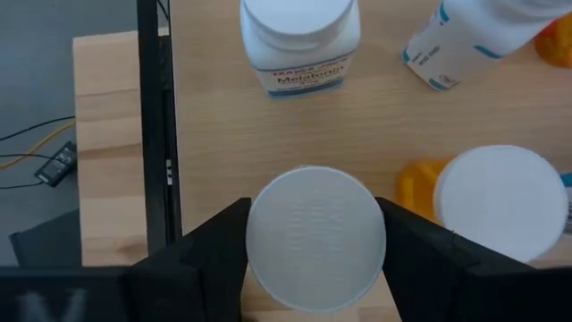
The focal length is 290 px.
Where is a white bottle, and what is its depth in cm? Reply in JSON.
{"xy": [300, 32], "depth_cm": 9.5}
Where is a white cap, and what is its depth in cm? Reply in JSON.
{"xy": [499, 197], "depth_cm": 10.3}
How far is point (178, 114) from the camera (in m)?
0.183
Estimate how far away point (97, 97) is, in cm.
33.9
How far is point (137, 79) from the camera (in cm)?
33.4
